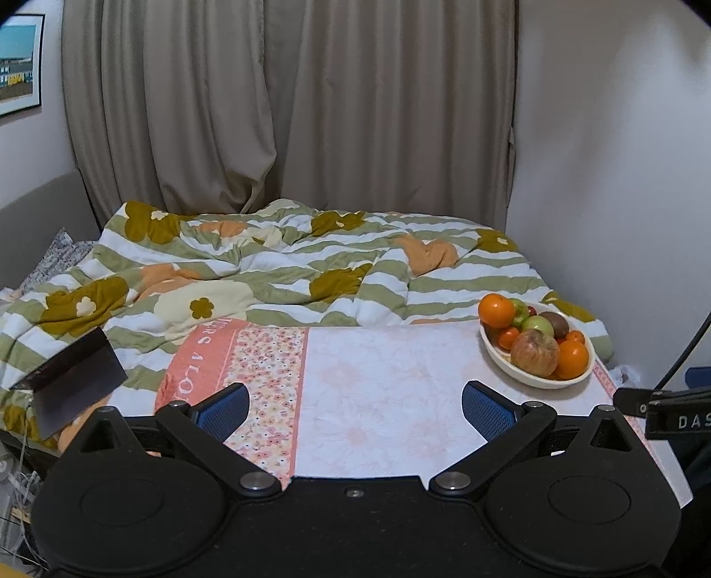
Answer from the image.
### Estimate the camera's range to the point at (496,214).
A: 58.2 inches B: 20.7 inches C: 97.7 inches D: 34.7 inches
A: 58.2 inches

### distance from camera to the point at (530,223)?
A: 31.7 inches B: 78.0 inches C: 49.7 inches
C: 49.7 inches

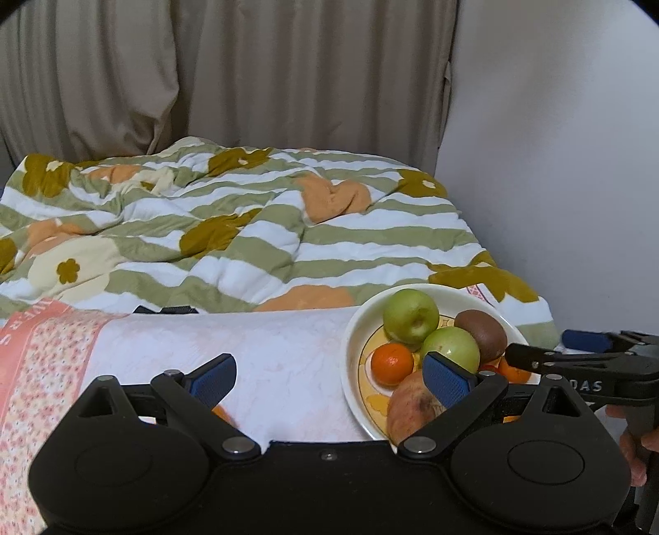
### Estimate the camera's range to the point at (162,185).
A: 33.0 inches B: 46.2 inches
A: 33.0 inches

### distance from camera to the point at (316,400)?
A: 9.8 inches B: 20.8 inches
A: 9.8 inches

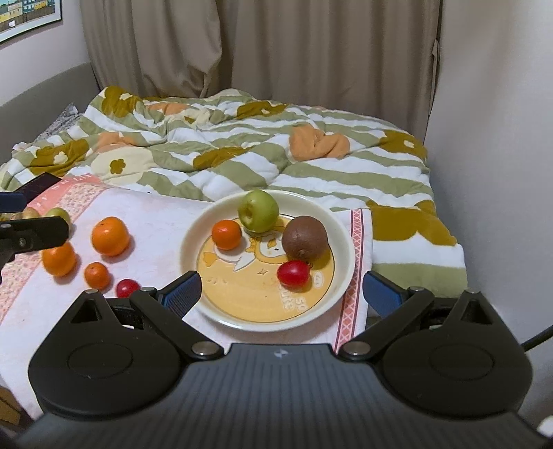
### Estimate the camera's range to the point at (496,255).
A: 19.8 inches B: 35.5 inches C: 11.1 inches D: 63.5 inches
A: 19.8 inches

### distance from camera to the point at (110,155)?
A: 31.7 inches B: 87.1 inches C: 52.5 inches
A: 31.7 inches

